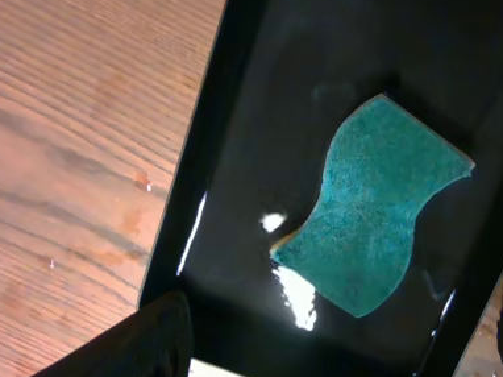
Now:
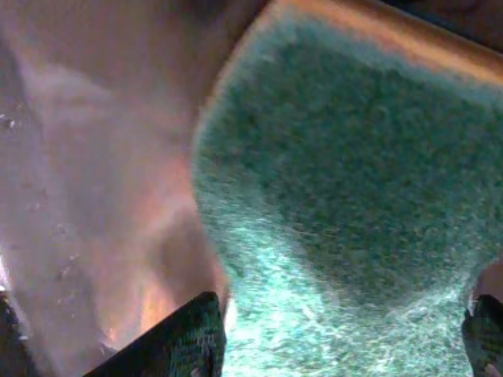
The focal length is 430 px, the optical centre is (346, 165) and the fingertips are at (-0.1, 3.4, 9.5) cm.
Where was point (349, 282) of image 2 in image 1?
[374, 188]
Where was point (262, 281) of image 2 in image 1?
[340, 186]
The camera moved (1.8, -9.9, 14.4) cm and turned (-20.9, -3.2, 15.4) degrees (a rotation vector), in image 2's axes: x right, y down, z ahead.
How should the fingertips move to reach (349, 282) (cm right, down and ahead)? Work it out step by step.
Same point in image 1: (374, 188)
Lens distortion: small
Without the rotation = (374, 188) rotated by (20.9, 3.2, -15.4) degrees = (384, 16)
Shift in y = 16 − 282 = -266 px
Pixels from centre = 16 − 165 = -149 px
Depth = (focal length × move down − pixels from centre × move ahead) ÷ shift = (430 × (-9.9) − (-149) × 14.4) ÷ (-266) = (-4257 − (-2145.6)) ÷ (-266) = -2111.4 ÷ (-266) = 7.9 cm
Right of the camera = (x − centre x) × depth ÷ focal length = (349 − 346) × 7.9 ÷ 430 = 0.1 cm
Down from the camera = (y − centre y) × depth ÷ focal length = (282 − 165) × 7.9 ÷ 430 = 2.1 cm
From the fingertips = (right, down, depth) − fingertips = (0.1, 2.1, 7.9) − (-0.1, 3.4, 9.5) = (0.2, -1.3, -1.6) cm
Between the fingers? maybe
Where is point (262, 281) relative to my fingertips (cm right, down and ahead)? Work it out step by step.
Same point in image 1: (340, 186)
Lens distortion: small
Without the rotation = (340, 186) rotated by (20.9, 3.2, -15.4) degrees = (348, 24)
Shift in y = 24 − 281 = -257 px
Pixels from centre = 24 − 165 = -141 px
Depth = (focal length × move down − pixels from centre × move ahead) ÷ shift = (430 × (-9.9) − (-141) × 14.4) ÷ (-257) = (-4257 − (-2030.4)) ÷ (-257) = -2226.6 ÷ (-257) = 8.7 cm
Right of the camera = (x − centre x) × depth ÷ focal length = (262 − 346) × 8.7 ÷ 430 = -1.7 cm
Down from the camera = (y − centre y) × depth ÷ focal length = (281 − 165) × 8.7 ÷ 430 = 2.3 cm
From the fingertips = (right, down, depth) − fingertips = (-1.7, 2.3, 8.7) − (-0.1, 3.4, 9.5) = (-1.6, -1.1, -0.8) cm
Between the fingers? maybe
